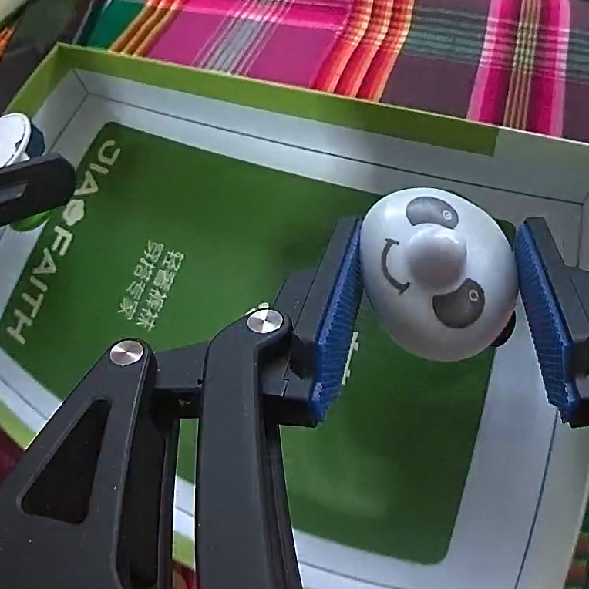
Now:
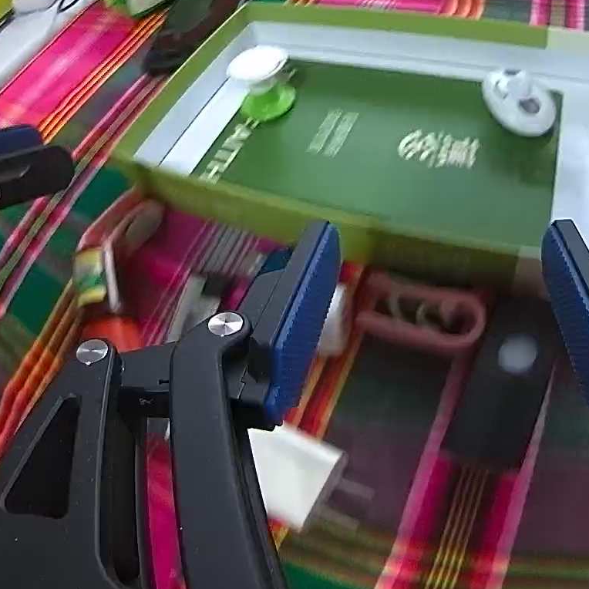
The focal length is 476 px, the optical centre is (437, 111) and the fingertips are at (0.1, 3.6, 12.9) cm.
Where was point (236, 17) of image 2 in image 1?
[49, 63]
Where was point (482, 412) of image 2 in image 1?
out of view
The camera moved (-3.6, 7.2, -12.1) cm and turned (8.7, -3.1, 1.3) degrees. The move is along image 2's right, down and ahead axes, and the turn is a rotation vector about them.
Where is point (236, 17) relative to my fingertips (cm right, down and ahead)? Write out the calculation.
Same point in image 1: (49, 63)
Lens distortion: too large to triangulate
Depth by eye ≈ 29.1 cm
Right of the camera ≈ -13.3 cm
Down from the camera ≈ -6.2 cm
From the fingertips = (right, down, depth) − fingertips = (-13.3, -6.2, 29.1) − (0.1, 3.6, 12.9) = (-13.4, -9.8, 16.2) cm
Would the fingertips close on that exact spot? no
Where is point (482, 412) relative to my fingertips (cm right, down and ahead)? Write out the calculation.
Same point in image 1: out of view, so can't triangulate
Depth by eye ≈ 12.9 cm
Right of the camera ≈ 1.5 cm
Down from the camera ≈ 9.6 cm
From the fingertips = (right, down, depth) − fingertips = (1.5, 9.6, 12.9) − (0.1, 3.6, 12.9) = (1.4, 6.0, 0.0) cm
Would the fingertips close on that exact spot? no
